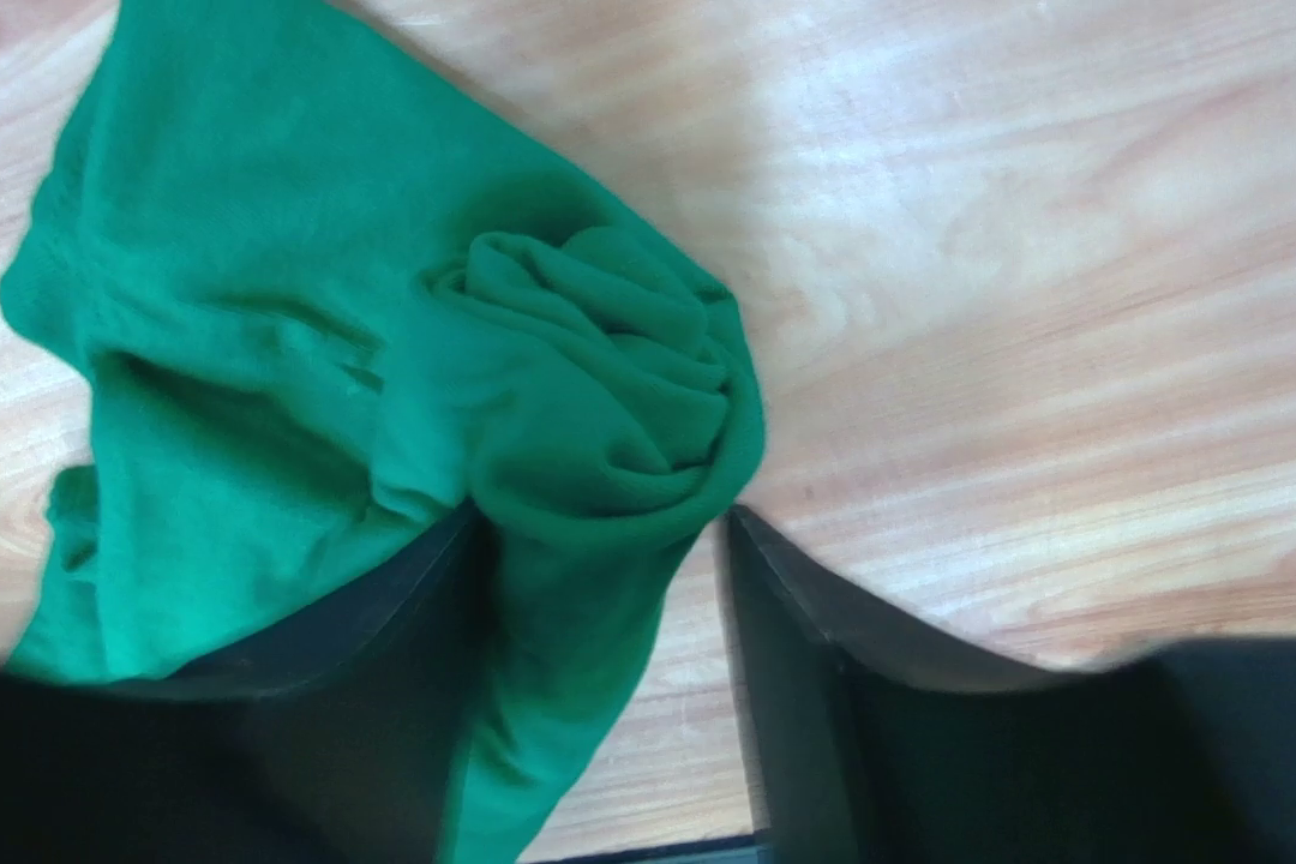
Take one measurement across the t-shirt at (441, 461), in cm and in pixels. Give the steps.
Actual size ≈ 14.5 cm
Edge pixels: (11, 260), (675, 571)
Size in the image = √((675 − 11)² + (571 − 260)²) = 733 px
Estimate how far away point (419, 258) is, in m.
0.14
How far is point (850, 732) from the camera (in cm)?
6.6
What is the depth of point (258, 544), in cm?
16.9
